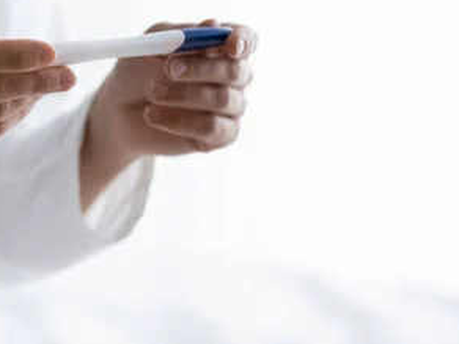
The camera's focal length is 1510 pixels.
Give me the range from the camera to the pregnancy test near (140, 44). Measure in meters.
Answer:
0.880
